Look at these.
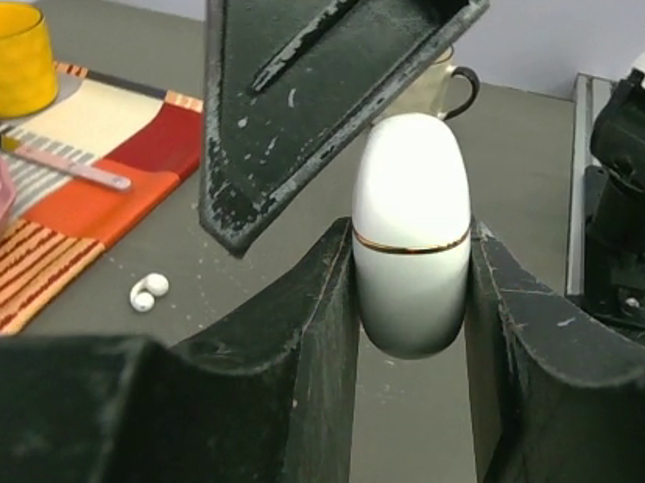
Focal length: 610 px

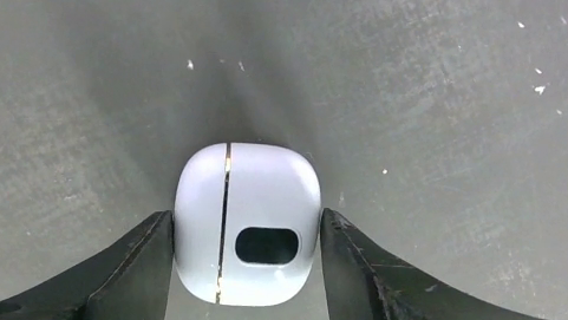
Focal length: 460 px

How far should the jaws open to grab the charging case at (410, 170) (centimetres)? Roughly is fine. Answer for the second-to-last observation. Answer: 2 centimeters, roughly.
